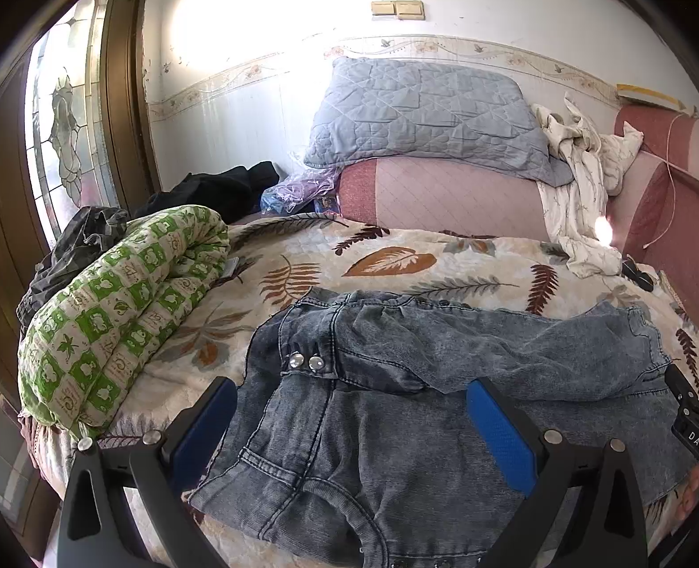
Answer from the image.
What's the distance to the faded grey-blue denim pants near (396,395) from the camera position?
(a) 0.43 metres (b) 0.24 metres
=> b
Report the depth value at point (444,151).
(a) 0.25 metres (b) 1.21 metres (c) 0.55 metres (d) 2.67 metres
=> c
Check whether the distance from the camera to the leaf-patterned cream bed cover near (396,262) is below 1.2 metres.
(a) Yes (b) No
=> a
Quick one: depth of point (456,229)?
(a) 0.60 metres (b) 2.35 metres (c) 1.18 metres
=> a
